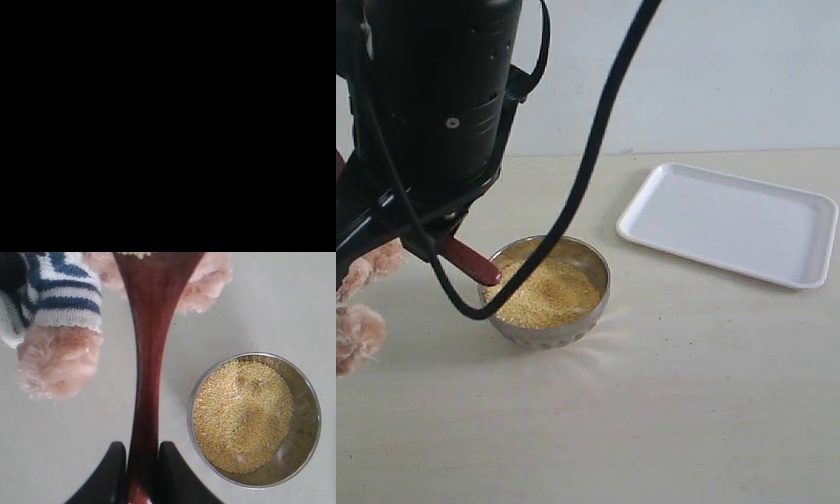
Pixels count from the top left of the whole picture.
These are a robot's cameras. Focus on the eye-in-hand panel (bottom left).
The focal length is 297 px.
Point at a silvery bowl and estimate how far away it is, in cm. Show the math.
Location: (307, 445)
Edge pixels: (192, 443), (318, 398)
Span in pixels = sqrt((318 - 192)^2 + (443 - 398)^2) = 134 px
True span ≈ 13.9 cm
Distance from the camera = focal length * true span / span in pixels = 297 * 13.9 / 134 = 30.8 cm
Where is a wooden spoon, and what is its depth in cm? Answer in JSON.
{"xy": [147, 361], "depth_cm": 11.1}
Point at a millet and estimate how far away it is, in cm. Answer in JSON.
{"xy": [244, 411], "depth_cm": 33.2}
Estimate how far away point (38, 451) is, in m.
0.34
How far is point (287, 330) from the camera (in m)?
0.38
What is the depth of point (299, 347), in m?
0.38
